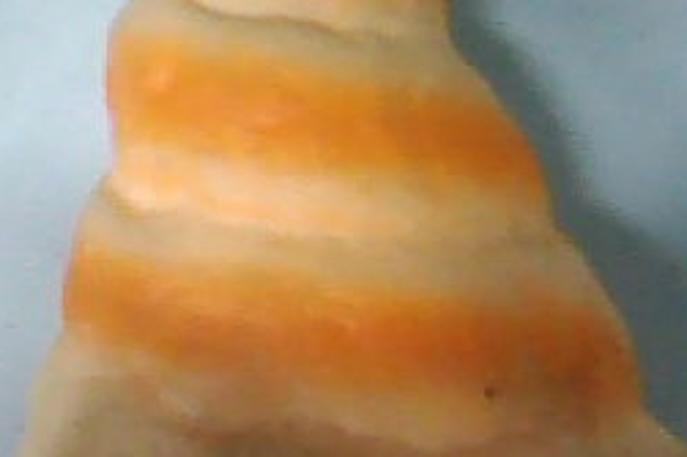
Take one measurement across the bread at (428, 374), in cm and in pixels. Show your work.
Real size ≈ 7.5 cm
Opposite edges: (65, 292), (660, 427)
Apparent size = √((660 - 65)² + (427 - 292)²) = 610 px
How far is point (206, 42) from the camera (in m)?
0.157
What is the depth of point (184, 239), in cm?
15.3
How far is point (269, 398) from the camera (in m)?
0.148
